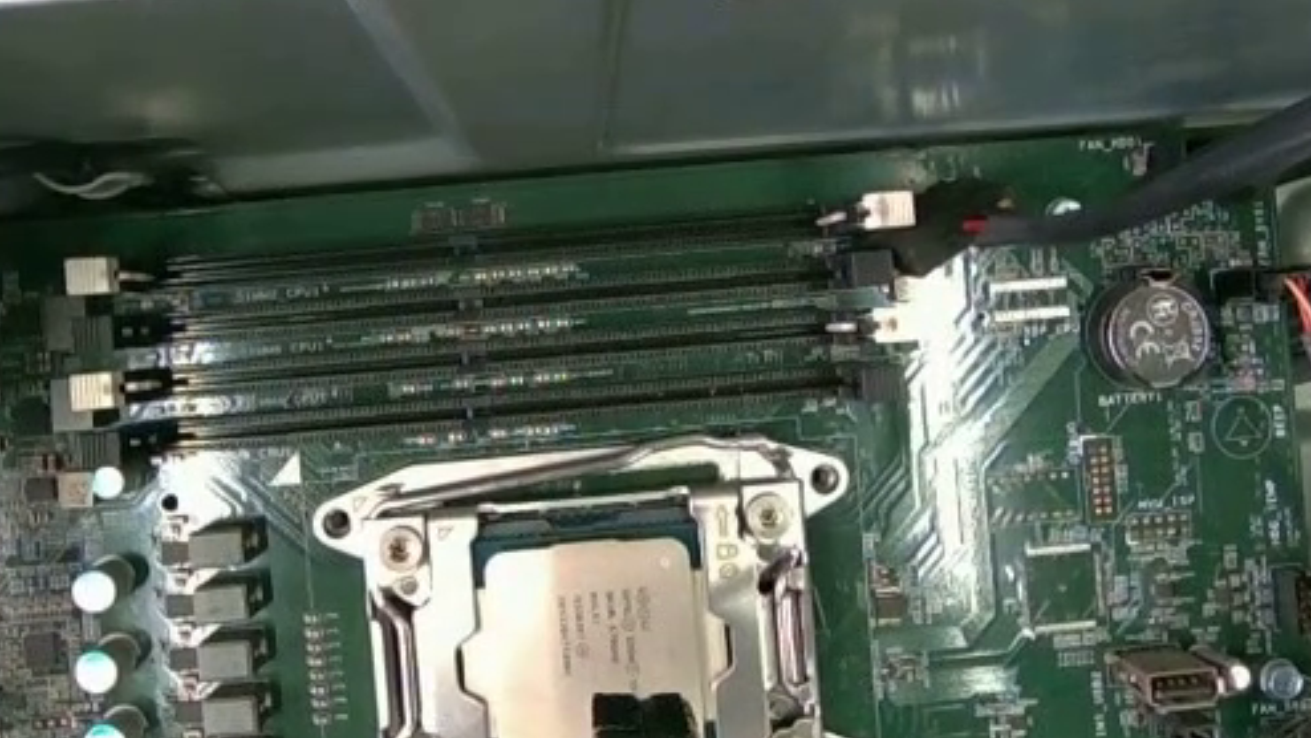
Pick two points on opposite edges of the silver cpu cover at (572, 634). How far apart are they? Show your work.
Real size ≈ 8.2 cm
Endpoints: (375, 651), (811, 615)
Size in pixels = sqrt((811 - 375)^2 + (651 - 615)^2) = 437 px
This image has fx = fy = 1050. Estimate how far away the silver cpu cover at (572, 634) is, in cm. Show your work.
Depth = focal length * real size / size in pixels = 1050 * 8.2 / 437 = 19.7 cm
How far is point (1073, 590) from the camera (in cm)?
20.5
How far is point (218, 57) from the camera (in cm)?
12.6
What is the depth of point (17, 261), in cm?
20.1
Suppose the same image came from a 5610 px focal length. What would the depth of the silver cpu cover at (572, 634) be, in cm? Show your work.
Depth = focal length * real size / size in pixels = 5610 * 8.2 / 437 = 105.3 cm
